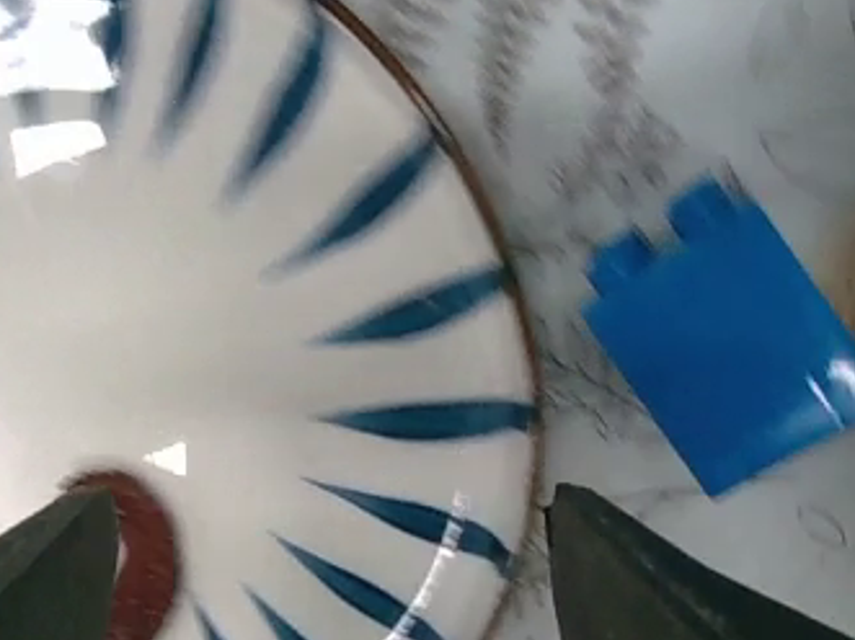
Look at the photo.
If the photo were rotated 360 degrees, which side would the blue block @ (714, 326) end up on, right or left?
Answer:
Right.
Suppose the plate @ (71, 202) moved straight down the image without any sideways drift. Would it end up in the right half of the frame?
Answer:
No.
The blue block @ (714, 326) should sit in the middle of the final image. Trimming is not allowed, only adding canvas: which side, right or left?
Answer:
Right.
